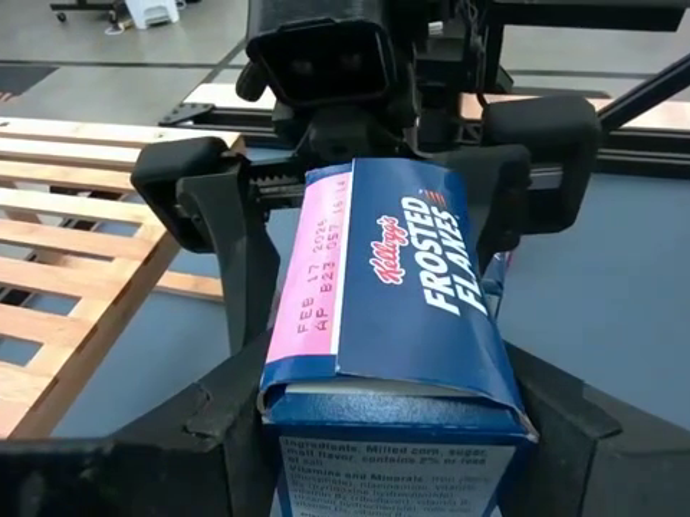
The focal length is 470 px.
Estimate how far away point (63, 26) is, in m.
3.711
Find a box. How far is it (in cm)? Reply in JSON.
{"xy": [401, 430], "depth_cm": 7.0}
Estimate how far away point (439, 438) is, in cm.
7.0
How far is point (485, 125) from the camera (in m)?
0.168
